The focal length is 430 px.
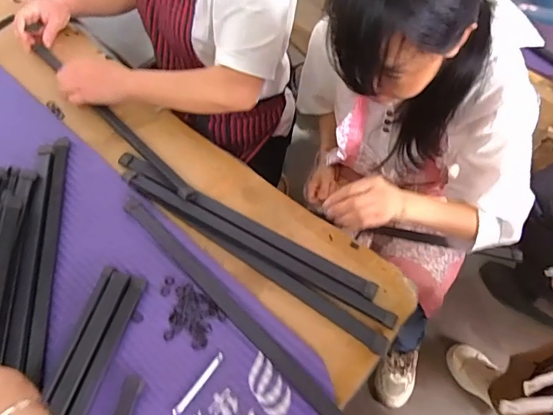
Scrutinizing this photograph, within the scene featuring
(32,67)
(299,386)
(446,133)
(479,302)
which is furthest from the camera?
(479,302)

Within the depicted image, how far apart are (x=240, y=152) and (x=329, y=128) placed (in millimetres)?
219

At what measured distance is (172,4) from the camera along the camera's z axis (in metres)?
0.786

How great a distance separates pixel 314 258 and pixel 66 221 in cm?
39.0

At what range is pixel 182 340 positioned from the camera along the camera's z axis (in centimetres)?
56.2

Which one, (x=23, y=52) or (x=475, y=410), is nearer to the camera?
(x=23, y=52)

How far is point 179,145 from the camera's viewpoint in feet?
2.377

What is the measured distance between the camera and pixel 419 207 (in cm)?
63.0

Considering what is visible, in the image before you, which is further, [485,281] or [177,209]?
[485,281]

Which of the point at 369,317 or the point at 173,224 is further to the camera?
the point at 173,224

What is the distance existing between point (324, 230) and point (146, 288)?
274mm

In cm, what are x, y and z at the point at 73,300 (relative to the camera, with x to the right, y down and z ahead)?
(-28.6, 13.1, 60.8)

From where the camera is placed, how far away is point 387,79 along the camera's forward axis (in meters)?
0.511

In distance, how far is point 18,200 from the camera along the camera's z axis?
2.019ft

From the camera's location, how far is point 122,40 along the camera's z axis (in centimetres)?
140.2

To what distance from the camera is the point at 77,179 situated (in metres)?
0.694

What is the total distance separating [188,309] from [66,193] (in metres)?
0.287

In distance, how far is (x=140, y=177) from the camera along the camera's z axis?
2.185ft

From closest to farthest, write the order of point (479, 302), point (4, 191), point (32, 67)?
point (4, 191)
point (32, 67)
point (479, 302)

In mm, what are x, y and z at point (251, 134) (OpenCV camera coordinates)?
(-59, -168, 988)

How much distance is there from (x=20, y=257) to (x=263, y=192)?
35.8cm

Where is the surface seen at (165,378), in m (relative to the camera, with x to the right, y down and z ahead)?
(-0.140, 0.216, 0.541)

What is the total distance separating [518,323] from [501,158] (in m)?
0.778
